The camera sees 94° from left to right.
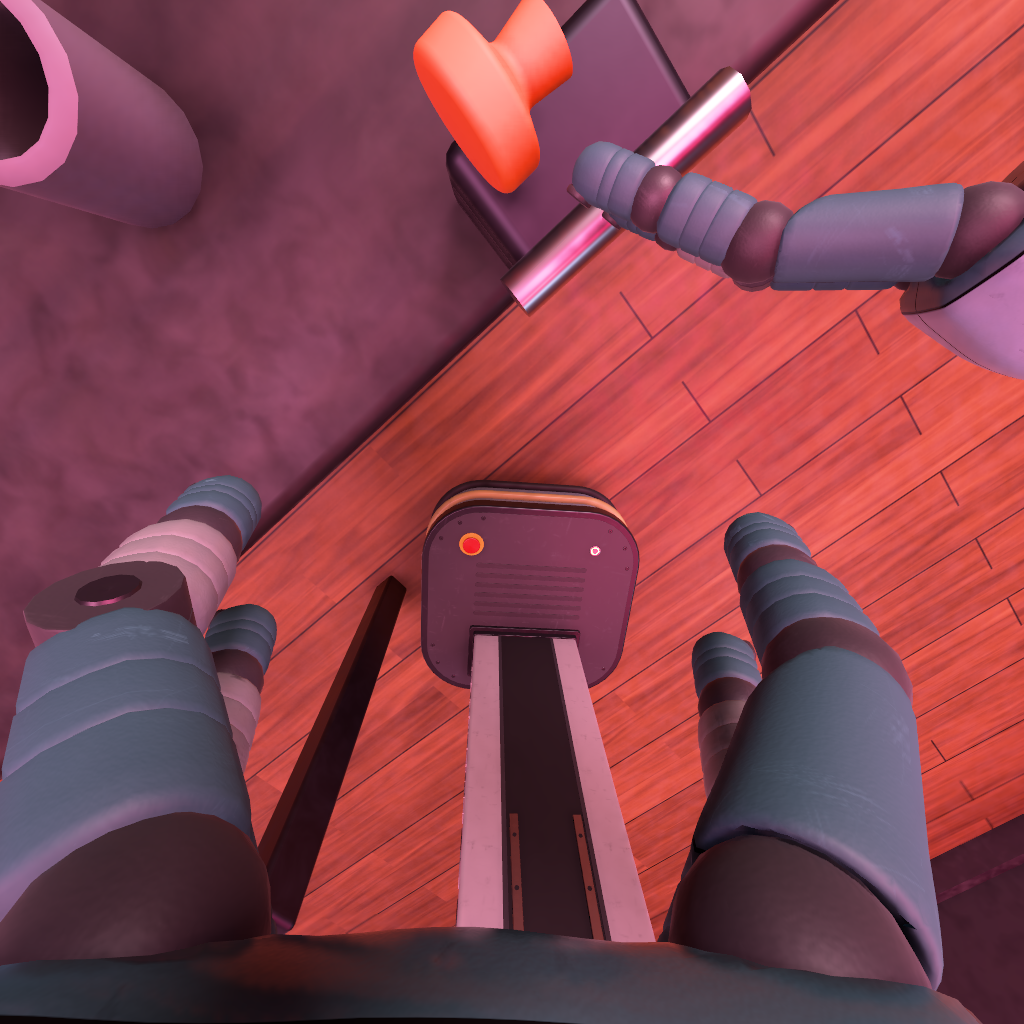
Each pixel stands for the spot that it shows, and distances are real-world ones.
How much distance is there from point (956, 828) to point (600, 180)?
2448mm

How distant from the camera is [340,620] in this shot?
1.254 metres

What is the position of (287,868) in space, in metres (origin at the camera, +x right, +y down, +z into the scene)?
(-0.266, 0.423, 0.562)

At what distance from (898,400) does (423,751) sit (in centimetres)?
155.6

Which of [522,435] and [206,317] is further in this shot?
[522,435]

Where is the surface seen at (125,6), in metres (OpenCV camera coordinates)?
(-0.172, -0.225, 0.211)

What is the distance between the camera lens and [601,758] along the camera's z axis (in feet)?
2.326

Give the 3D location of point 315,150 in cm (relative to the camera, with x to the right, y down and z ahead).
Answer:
(-9.6, -17.7, 23.2)

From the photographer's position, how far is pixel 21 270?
0.246 m

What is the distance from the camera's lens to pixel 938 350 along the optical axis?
1.060 meters

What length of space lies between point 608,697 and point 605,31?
142.4cm

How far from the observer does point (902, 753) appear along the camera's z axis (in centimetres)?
5.2

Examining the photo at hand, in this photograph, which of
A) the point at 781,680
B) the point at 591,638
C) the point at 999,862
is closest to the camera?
the point at 781,680

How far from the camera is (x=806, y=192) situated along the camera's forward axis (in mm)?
941

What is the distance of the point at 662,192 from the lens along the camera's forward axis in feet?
0.418

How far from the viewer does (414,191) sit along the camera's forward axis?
0.240 metres

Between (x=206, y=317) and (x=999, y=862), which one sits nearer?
(x=206, y=317)

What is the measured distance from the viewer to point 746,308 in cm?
101.4

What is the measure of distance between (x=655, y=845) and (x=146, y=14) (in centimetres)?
206.3

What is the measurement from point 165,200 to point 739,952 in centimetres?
31.3

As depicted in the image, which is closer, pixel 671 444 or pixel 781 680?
pixel 781 680

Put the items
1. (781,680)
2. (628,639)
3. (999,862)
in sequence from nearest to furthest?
1. (781,680)
2. (628,639)
3. (999,862)
